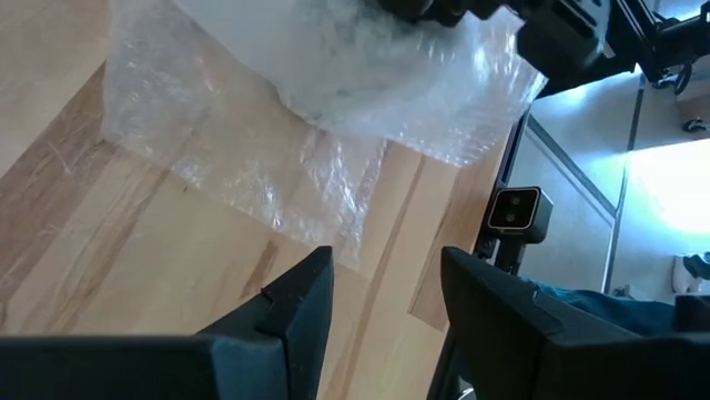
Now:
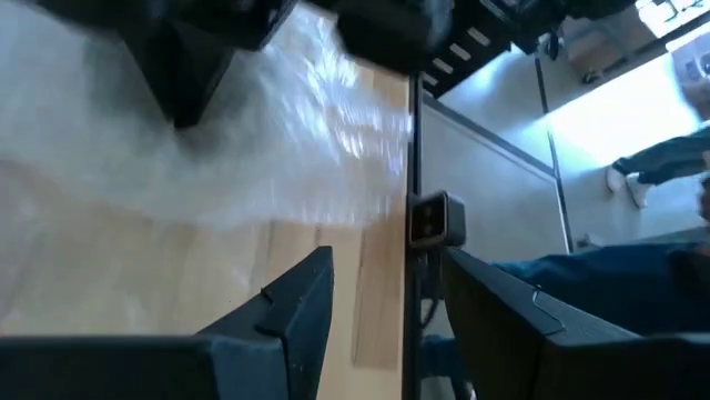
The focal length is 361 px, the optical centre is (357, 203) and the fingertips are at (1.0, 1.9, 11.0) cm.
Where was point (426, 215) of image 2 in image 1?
[512, 203]
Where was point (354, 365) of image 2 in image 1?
[410, 314]
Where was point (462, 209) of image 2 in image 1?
[550, 208]
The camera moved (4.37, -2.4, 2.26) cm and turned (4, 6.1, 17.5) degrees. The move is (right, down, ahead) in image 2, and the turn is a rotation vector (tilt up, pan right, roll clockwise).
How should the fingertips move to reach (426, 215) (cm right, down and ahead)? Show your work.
Same point in image 1: (512, 203)
Lens distortion: small
With the camera's turn undone = (512, 203) rotated by (-4, -6.1, -17.5) degrees = (466, 188)
Disparity in x = 466 − 426 = 40 px
Pixels from centre = 466 − 357 = 109 px
Depth = (focal length × move right − pixels from centre × move ahead) / disparity = (361 × 4.37 − 109 × 2.26) / 40 = (1577.57 − 246.34) / 40 = 1331.23 / 40 = 33.3 cm
Right of the camera = (x − centre x) × depth / focal length = (426 − 357) × 33.3 / 361 = 6.4 cm
Down from the camera = (y − centre y) × depth / focal length = (215 − 203) × 33.3 / 361 = 1.1 cm
From the fingertips = (right, down, depth) − fingertips = (6.4, 1.1, 33.3) − (1.0, 1.9, 11.0) = (5.4, -0.8, 22.3) cm
Would closing now pinch that exact spot? no
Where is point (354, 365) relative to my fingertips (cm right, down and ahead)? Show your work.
Same point in image 1: (410, 314)
Lens distortion: small
With the camera's turn undone = (410, 314) rotated by (-4, -6.1, -17.5) degrees = (407, 324)
Disparity in x = 407 − 354 = 53 px
Pixels from centre = 407 − 357 = 50 px
Depth = (focal length × move right − pixels from centre × move ahead) / disparity = (361 × 4.37 − 50 × 2.26) / 53 = (1577.57 − 113) / 53 = 1464.57 / 53 = 27.6 cm
Right of the camera = (x − centre x) × depth / focal length = (354 − 357) × 27.6 / 361 = -0.2 cm
Down from the camera = (y − centre y) × depth / focal length = (365 − 203) × 27.6 / 361 = 12.4 cm
From the fingertips = (right, down, depth) − fingertips = (-0.2, 12.4, 27.6) − (1.0, 1.9, 11.0) = (-1.2, 10.5, 16.6) cm
Would closing now pinch that exact spot? no
